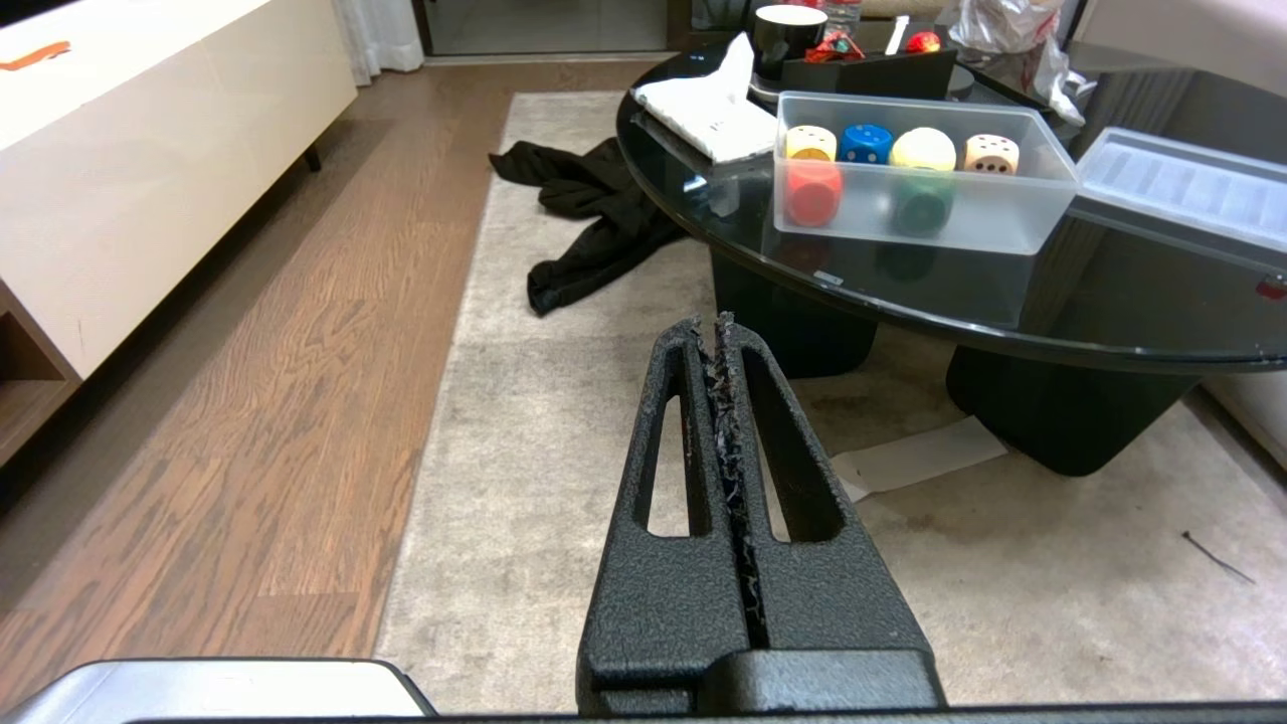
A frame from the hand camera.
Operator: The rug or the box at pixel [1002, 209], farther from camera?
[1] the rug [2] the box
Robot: [1] the rug
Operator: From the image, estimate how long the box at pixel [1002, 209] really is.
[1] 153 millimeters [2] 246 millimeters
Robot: [2] 246 millimeters
